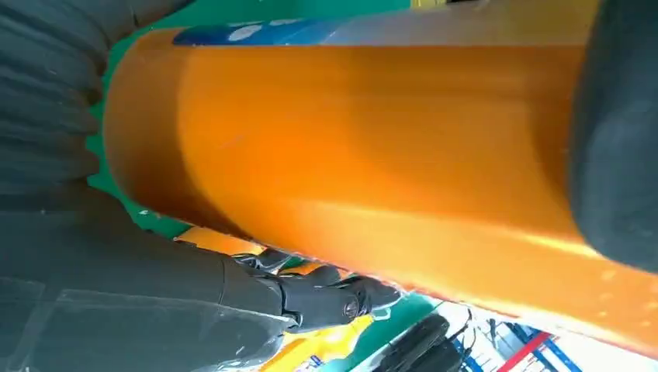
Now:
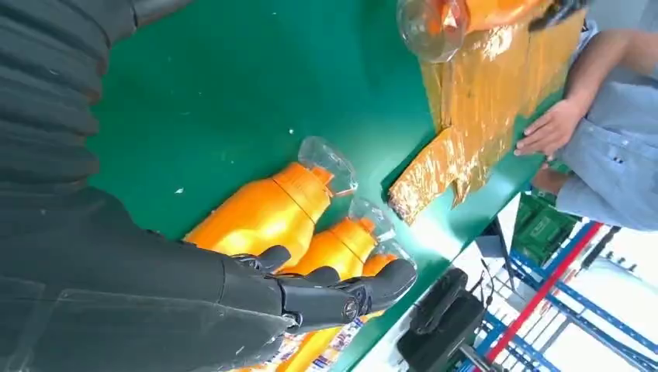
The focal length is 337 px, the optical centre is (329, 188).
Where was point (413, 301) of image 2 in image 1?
[389, 339]
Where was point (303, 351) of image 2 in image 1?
out of view
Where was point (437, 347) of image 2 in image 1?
out of view
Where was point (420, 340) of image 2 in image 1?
out of view
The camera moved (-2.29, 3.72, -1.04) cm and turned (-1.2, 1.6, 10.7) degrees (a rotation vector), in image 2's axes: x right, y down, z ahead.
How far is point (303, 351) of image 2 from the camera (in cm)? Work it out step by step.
Match in image 1: out of view, so can't triangulate
Depth: about 40.8 cm
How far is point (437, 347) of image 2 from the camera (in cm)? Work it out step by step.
Match in image 1: out of view, so can't triangulate
Depth: about 85.0 cm
